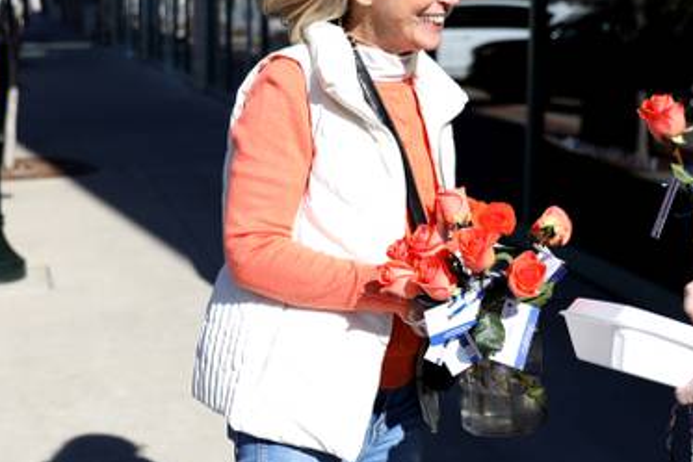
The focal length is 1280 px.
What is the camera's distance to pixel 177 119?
54.6 ft

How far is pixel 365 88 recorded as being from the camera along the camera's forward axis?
2302 millimetres

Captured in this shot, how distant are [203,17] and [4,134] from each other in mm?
8001

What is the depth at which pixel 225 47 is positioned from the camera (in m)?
18.9

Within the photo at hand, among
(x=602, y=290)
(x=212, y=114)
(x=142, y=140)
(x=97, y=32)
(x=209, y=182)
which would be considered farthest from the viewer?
(x=97, y=32)

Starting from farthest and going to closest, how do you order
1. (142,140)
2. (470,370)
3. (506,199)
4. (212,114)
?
(212,114)
(142,140)
(506,199)
(470,370)

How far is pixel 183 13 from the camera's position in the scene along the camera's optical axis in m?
23.2

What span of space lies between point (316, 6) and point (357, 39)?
0.32 feet

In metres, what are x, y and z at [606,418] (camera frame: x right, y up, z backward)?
(1.04, -0.75, -5.11)

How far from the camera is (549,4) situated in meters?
8.02

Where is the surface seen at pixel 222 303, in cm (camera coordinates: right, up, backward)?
(-22, -13, -235)

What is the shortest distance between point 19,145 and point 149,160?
2.25m

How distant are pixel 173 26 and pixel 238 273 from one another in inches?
894

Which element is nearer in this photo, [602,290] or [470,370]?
[470,370]

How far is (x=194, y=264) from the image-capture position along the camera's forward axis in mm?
8017

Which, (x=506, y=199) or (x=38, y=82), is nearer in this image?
(x=506, y=199)

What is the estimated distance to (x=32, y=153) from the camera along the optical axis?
44.6 feet

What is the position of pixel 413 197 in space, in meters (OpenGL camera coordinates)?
(0.12, 0.06, -2.34)

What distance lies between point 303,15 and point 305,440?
788 millimetres

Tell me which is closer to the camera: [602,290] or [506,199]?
[602,290]

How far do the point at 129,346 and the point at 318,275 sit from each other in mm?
4195

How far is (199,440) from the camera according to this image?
4929 mm

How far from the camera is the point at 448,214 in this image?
2.06 meters
